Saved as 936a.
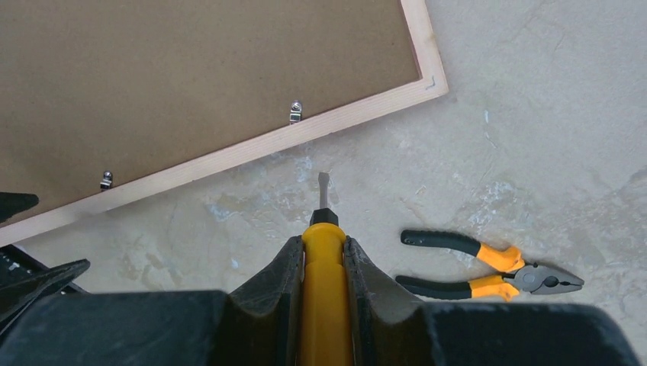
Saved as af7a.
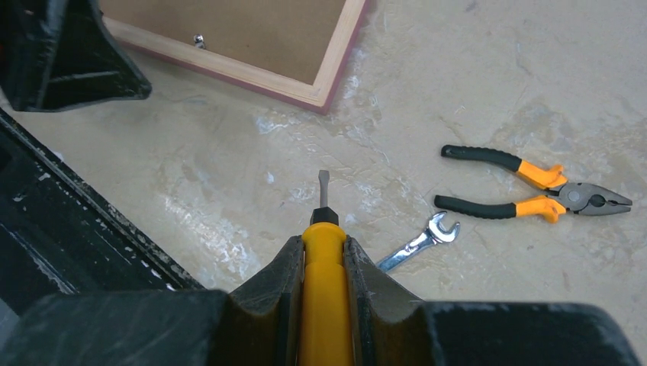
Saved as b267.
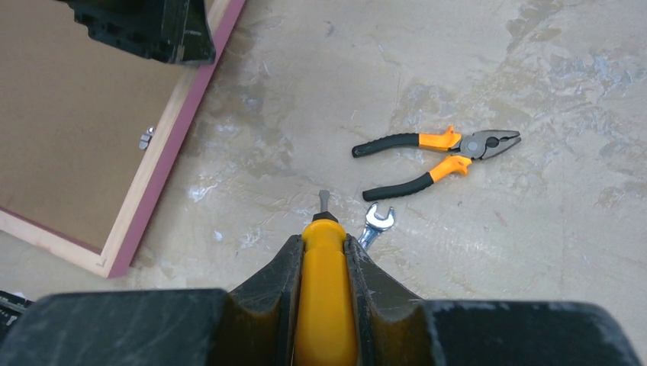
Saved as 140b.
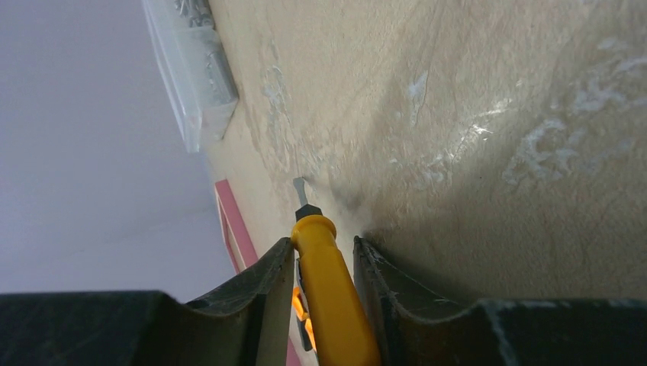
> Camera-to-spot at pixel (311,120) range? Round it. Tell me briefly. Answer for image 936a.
The spot at pixel (311,120) sits about 10 in away.
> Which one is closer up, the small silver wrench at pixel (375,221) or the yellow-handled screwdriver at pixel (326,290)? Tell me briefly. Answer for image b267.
The yellow-handled screwdriver is closer to the camera.
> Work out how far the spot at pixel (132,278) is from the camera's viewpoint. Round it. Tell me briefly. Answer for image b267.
12 in or so.
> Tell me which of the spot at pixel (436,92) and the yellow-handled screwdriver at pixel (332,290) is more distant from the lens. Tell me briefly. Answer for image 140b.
The yellow-handled screwdriver at pixel (332,290) is further away.
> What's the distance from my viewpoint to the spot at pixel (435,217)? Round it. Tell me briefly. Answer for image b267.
Estimated at 11 in.
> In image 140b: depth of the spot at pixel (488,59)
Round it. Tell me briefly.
Estimated at 3 in.
